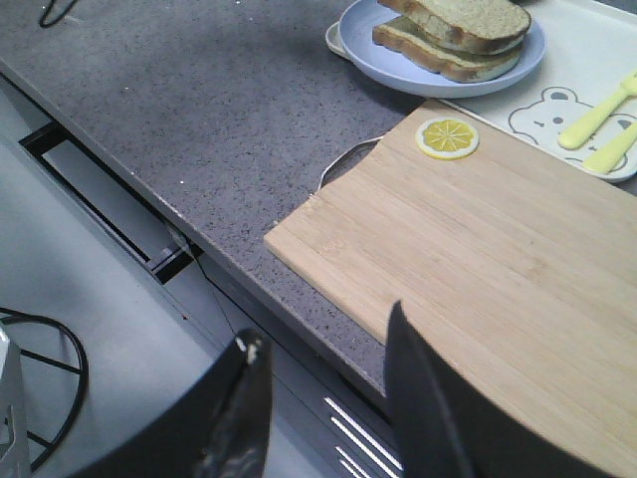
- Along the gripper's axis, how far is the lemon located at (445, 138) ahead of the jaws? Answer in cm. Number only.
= 36.9
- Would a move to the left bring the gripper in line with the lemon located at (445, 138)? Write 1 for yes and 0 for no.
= 0
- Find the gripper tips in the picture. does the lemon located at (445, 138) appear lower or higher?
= higher
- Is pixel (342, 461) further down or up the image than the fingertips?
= down
